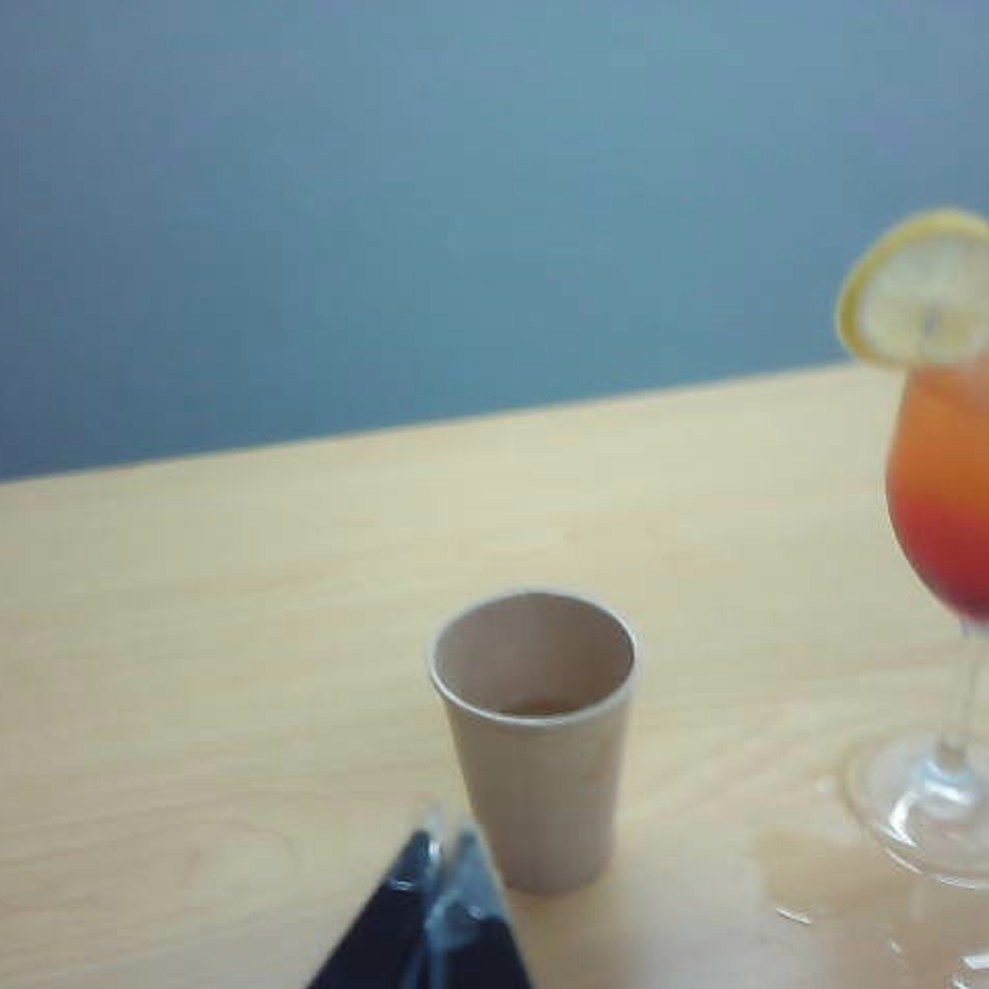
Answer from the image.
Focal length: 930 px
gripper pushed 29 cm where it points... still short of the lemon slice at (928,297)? No
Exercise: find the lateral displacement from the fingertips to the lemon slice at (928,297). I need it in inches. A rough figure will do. right by 5
